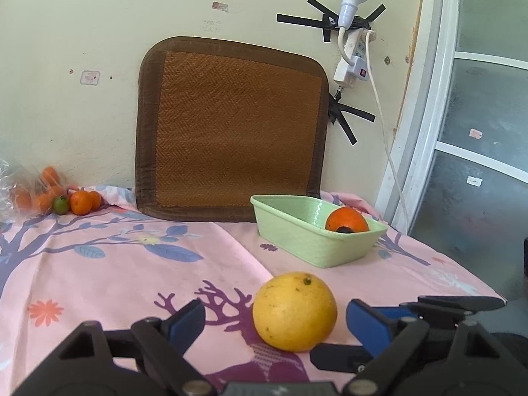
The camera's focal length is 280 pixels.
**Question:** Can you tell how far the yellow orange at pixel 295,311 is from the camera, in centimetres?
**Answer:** Maybe 18.5 cm.

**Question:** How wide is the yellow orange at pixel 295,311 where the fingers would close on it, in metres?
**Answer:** About 0.062 m across.

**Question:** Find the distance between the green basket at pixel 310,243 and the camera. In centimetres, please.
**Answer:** Depth: 34.6 cm.

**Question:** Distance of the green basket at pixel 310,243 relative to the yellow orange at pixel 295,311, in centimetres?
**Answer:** Best guess: 16.9 cm.

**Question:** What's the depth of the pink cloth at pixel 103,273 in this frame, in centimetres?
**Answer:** Roughly 22.8 cm from the viewpoint.

